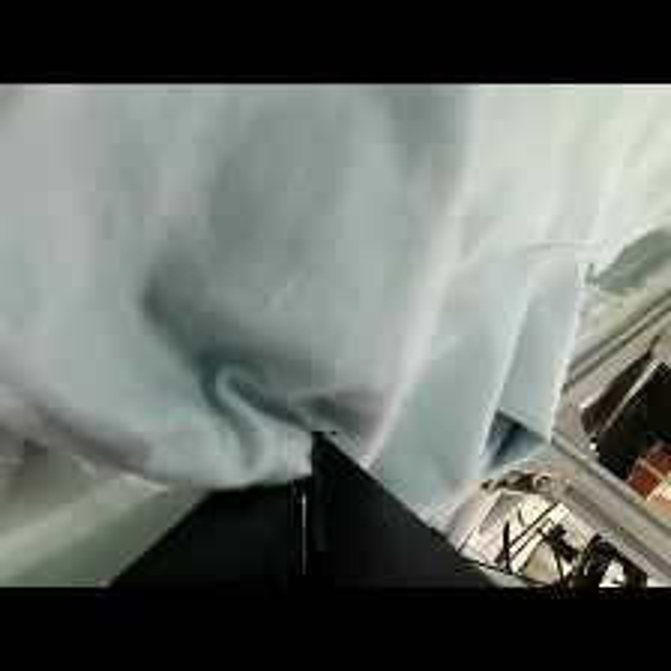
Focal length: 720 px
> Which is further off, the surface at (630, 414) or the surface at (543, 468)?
the surface at (630, 414)
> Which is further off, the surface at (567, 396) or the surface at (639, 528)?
the surface at (567, 396)
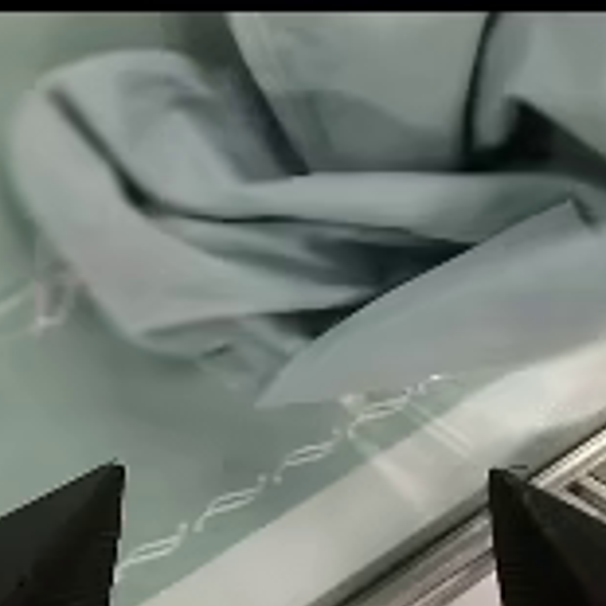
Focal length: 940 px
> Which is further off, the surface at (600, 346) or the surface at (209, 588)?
the surface at (600, 346)
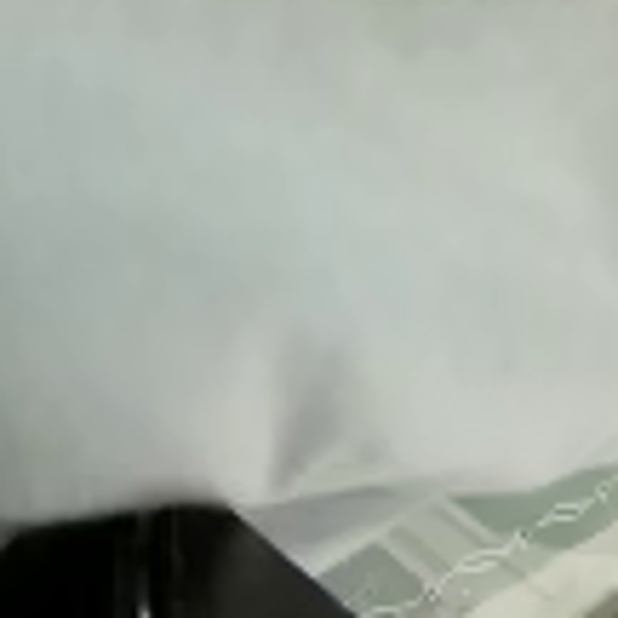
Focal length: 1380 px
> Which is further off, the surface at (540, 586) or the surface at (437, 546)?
the surface at (540, 586)
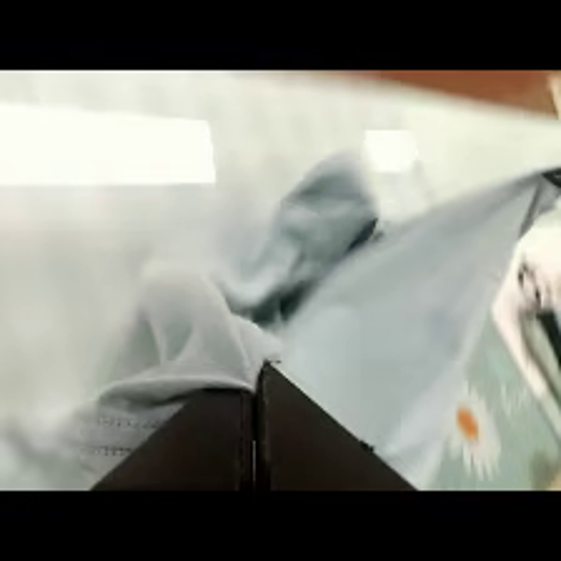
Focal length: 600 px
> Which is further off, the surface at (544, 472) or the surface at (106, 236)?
the surface at (544, 472)
